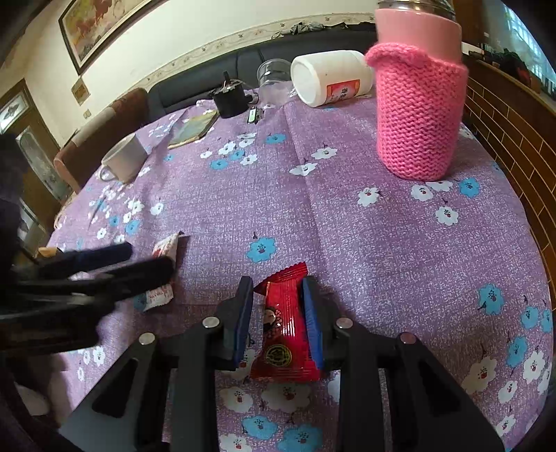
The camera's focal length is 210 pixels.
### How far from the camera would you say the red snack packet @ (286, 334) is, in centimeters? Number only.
9.7

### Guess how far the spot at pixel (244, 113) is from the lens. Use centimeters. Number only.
33.9

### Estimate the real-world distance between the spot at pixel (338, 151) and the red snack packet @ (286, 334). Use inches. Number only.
7.0

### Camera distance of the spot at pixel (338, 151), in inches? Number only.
8.0

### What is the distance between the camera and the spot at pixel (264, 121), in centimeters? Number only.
29.1

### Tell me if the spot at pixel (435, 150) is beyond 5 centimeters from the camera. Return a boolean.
True

